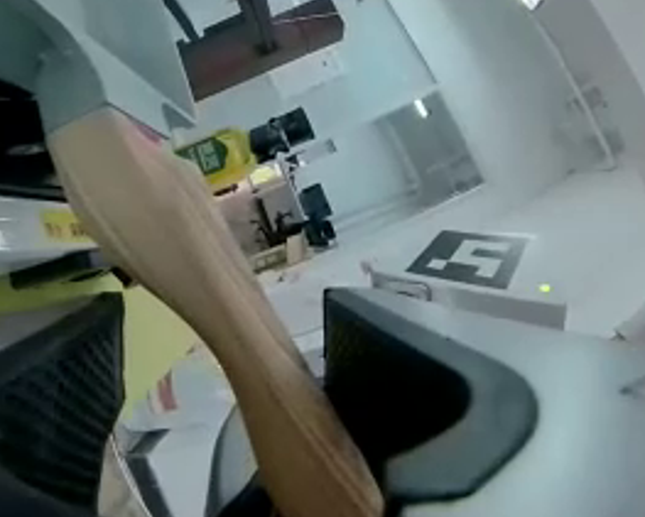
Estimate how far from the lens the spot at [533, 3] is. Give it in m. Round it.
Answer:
2.19
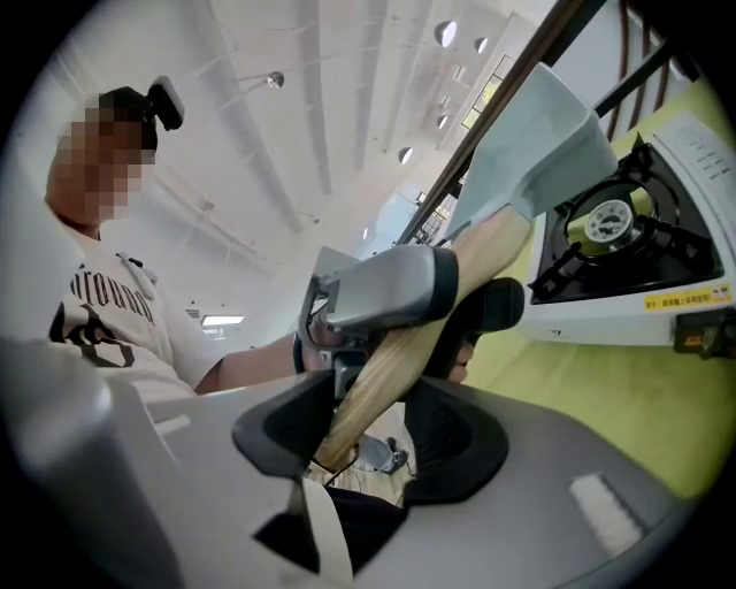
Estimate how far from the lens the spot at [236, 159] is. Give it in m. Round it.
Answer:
1.87
